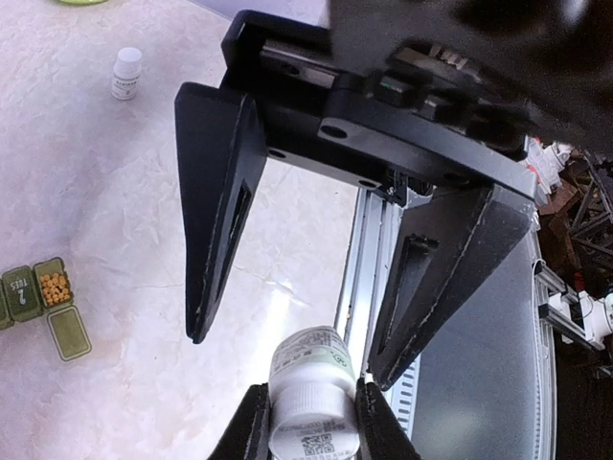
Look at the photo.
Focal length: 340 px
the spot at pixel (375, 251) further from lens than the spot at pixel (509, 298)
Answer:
No
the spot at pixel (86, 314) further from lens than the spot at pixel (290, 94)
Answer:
Yes
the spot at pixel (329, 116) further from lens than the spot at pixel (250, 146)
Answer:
No
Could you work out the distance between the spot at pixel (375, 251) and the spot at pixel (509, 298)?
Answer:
Around 340 mm
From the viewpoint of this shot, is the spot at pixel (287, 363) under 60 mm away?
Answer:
No
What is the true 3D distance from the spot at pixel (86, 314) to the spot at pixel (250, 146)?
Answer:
Around 237 mm
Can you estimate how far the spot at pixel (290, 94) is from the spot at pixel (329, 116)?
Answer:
Around 23 mm
